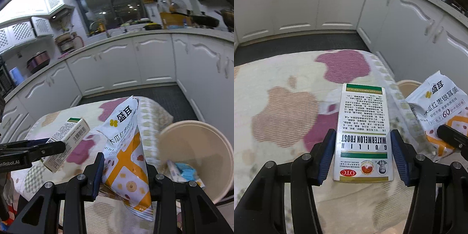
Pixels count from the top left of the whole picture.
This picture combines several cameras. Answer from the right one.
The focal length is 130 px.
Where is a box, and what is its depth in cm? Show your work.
Position in the image: (364, 132)
Endpoints: (336, 132), (390, 133)
Size in pixels = sqrt((390 - 336)**2 + (133 - 132)**2) = 54 px
Physical size ~ 4.9 cm
Depth = focal length * physical size / size in pixels = 130 * 4.9 / 54 = 11.8 cm
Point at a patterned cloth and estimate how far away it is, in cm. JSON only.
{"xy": [259, 111], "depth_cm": 17.4}
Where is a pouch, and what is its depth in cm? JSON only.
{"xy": [447, 111], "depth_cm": 14.9}
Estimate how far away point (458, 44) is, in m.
0.433
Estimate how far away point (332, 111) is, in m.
0.218
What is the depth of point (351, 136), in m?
0.109
